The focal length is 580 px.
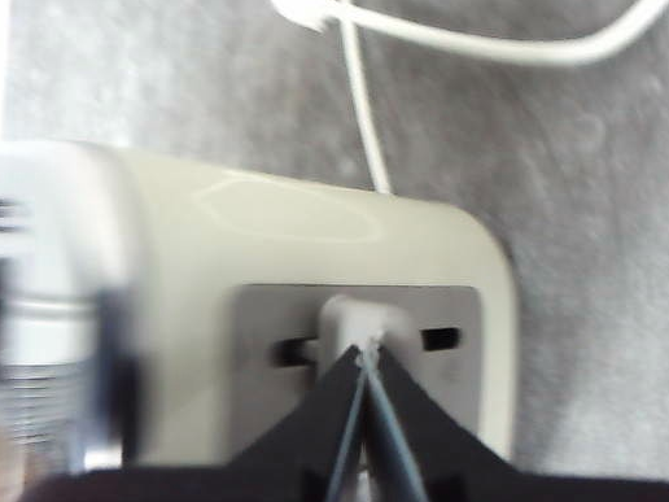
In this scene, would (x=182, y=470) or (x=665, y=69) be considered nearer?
(x=182, y=470)

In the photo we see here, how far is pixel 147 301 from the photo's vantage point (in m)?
0.12

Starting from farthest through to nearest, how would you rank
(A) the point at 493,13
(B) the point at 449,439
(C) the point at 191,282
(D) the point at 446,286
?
(A) the point at 493,13, (D) the point at 446,286, (C) the point at 191,282, (B) the point at 449,439

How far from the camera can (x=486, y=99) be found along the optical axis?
10.21 inches

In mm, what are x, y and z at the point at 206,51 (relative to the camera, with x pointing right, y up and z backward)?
(-92, 144, -429)

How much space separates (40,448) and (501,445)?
154mm

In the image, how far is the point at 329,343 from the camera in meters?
0.15

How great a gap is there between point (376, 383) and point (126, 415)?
53mm

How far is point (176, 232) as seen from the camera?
13.6 centimetres

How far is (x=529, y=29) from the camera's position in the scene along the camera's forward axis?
24.4 centimetres

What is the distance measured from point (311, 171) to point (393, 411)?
0.26 metres

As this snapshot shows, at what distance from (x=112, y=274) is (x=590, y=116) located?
187 mm

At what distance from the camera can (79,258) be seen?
0.13 metres

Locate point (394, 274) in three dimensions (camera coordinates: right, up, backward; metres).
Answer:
(0.018, -0.007, -0.177)

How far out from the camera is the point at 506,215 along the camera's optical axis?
0.825 ft

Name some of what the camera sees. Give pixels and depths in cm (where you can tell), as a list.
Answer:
- pale knob (364, 321): 14.5 cm
- white cord (497, 44)

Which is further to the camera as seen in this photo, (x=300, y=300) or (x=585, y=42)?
(x=585, y=42)

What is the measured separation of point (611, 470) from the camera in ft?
0.71
